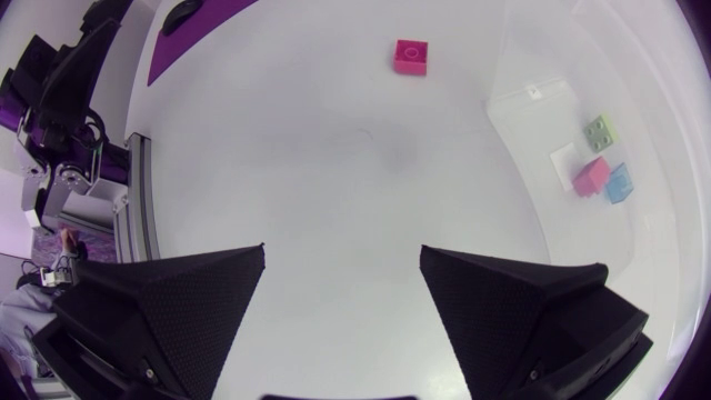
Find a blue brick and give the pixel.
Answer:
(619, 185)

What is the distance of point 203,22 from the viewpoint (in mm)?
372

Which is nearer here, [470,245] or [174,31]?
[470,245]

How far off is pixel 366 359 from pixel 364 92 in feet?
0.843

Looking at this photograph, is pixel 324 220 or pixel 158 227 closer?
pixel 324 220

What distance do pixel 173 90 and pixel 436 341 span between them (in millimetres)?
508

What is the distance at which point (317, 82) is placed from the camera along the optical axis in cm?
26.1

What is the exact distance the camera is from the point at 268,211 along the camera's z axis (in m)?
0.243

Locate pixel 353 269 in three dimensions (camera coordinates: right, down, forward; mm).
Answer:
(7, 71, 211)

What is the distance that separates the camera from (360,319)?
0.655ft

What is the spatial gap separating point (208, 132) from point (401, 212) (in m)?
0.257

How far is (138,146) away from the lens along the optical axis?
0.971ft

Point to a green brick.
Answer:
(600, 132)

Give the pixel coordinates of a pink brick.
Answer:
(591, 176)

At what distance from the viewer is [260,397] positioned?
20.1 cm

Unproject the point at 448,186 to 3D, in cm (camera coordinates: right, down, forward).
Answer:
(8.8, -0.1, 20.6)

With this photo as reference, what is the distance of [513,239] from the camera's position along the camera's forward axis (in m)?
0.181

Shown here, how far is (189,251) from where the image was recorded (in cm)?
26.0

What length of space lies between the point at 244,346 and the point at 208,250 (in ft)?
0.380

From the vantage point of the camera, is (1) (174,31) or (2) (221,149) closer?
(2) (221,149)
